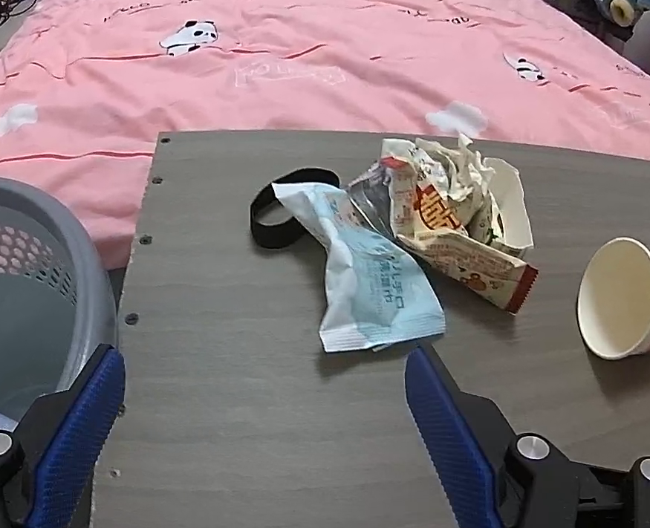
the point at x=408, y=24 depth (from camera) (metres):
0.733
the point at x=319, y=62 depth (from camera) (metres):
0.601
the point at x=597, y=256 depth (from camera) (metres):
0.266
